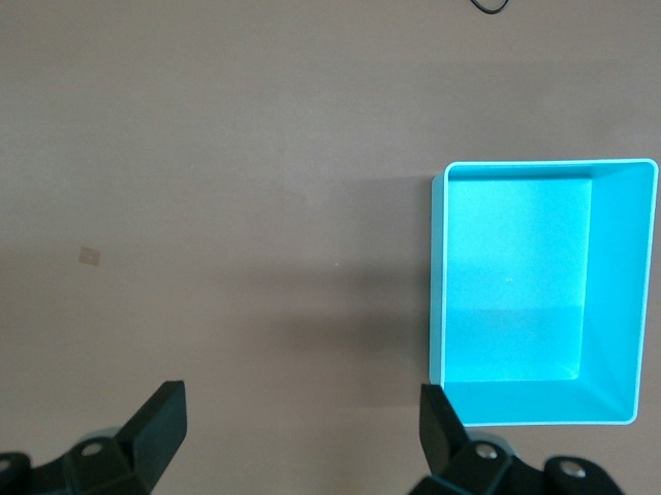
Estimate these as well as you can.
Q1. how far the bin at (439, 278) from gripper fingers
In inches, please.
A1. About 14.5 inches

